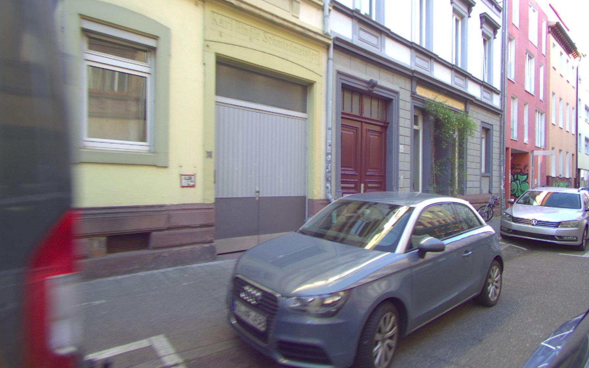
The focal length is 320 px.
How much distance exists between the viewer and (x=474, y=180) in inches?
506

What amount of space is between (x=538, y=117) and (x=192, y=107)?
20.7m

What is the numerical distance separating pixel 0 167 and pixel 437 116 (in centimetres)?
1194

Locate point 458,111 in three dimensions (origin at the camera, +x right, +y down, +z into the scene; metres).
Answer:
(5.61, -2.38, 11.18)

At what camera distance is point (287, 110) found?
273 inches

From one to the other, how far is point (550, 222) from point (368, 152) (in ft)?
15.0

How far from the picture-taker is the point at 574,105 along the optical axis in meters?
23.9

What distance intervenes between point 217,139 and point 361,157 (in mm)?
4211

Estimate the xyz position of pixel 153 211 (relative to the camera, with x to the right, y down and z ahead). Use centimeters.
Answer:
(-215, 40, 491)

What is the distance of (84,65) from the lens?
1034mm

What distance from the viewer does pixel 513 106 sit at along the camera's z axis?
1615 cm

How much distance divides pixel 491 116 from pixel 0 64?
15.7 meters

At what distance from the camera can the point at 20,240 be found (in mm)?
3914

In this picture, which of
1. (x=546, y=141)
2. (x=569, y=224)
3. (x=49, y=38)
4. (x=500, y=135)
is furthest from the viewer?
(x=546, y=141)

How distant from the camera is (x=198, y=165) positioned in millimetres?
5479

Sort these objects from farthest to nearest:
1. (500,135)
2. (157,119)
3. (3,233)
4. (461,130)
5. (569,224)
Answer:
(500,135)
(461,130)
(569,224)
(157,119)
(3,233)

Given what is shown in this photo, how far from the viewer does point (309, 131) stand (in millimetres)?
7328

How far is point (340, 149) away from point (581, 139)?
27633 mm

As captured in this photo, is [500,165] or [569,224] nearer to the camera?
[569,224]

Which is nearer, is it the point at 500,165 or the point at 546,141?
the point at 500,165

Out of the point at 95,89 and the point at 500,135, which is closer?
the point at 95,89

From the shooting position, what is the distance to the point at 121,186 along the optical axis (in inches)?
186

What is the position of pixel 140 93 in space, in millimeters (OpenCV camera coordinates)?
(-2661, -1501, 5558)
